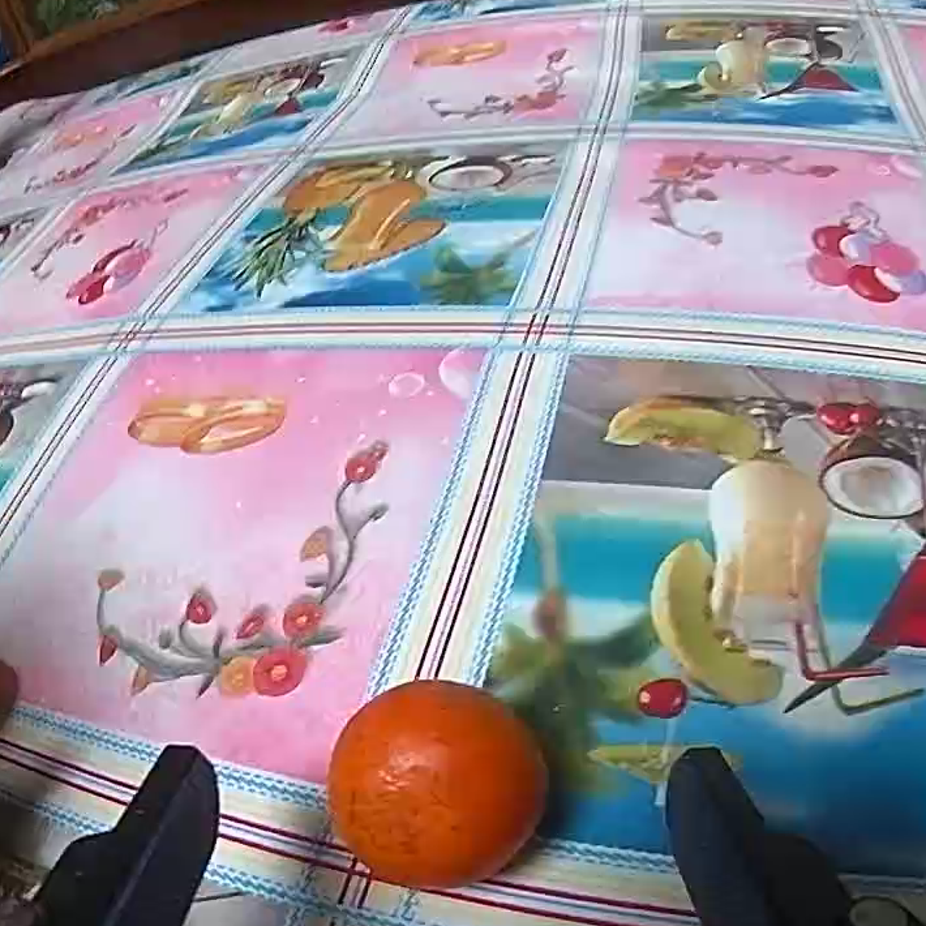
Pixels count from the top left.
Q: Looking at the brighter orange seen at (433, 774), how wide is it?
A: Looks like 33 mm.
